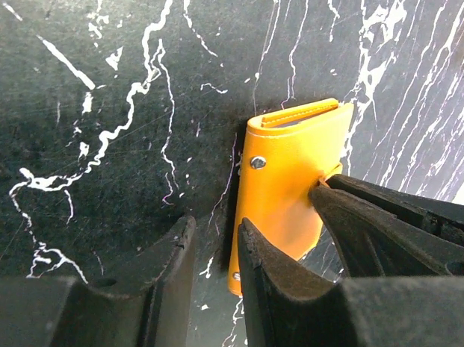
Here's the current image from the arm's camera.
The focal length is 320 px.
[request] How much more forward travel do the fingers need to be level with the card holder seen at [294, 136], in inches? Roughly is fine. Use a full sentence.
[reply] The gripper's remaining advance to be level with the card holder seen at [294, 136] is 1 in.
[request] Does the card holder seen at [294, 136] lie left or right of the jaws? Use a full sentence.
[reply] The lateral correction needed for the card holder seen at [294, 136] is to the right.
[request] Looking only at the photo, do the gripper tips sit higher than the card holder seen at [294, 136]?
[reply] No.
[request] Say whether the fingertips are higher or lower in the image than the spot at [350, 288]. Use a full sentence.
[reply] The fingertips are higher in the image.
